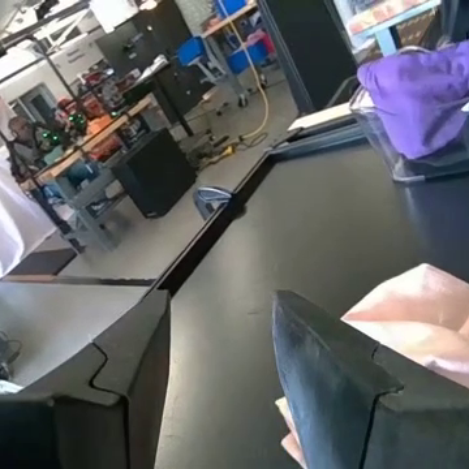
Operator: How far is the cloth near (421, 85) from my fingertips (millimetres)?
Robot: About 412 millimeters from the cloth near (421, 85).
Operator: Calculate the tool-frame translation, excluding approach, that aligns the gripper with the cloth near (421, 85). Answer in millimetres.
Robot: Go 219 millimeters right and 56 millimeters up.
